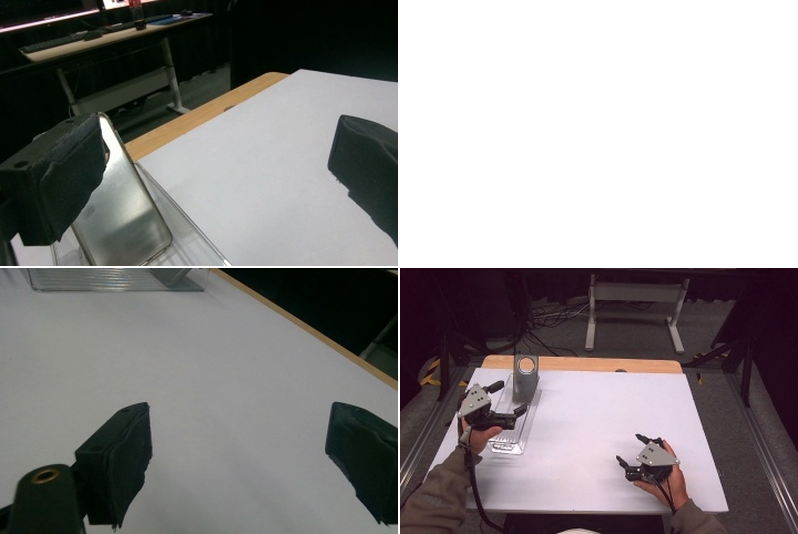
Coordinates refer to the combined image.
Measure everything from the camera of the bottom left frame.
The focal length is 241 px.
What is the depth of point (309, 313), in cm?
161.8
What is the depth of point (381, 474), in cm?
6.9
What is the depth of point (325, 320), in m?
1.780
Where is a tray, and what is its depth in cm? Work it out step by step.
Location: (111, 279)
Edge pixels: (30, 280), (206, 280)
Apparent size = 206 - 30 = 176 px
Real size ≈ 25.0 cm
Distance = focal length * real size / apparent size = 241 * 25.0 / 176 = 34.2 cm
